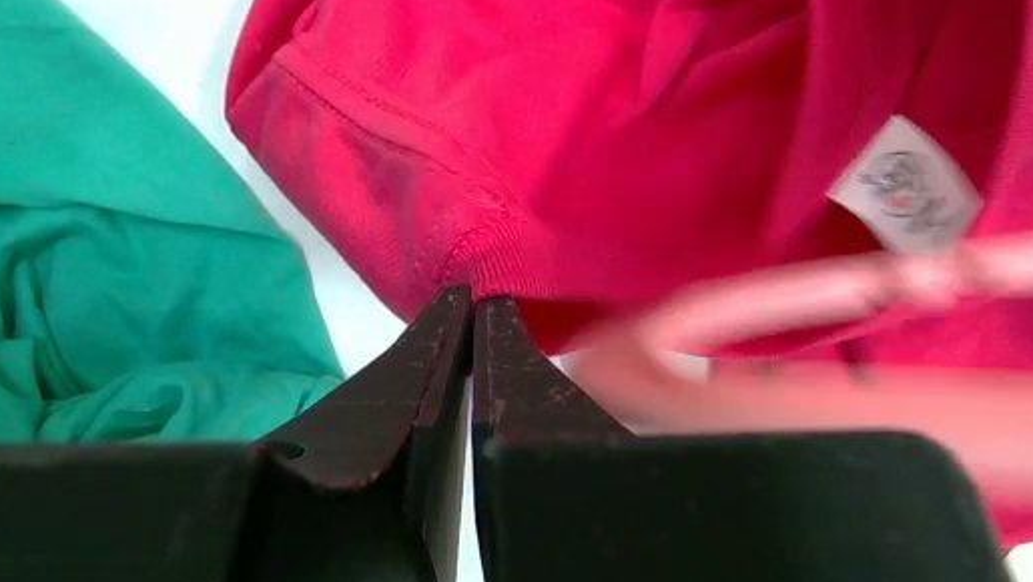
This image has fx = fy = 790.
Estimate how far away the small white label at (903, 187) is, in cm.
16.3
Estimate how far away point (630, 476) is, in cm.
3.3
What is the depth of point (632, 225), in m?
0.22
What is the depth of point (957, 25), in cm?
15.8
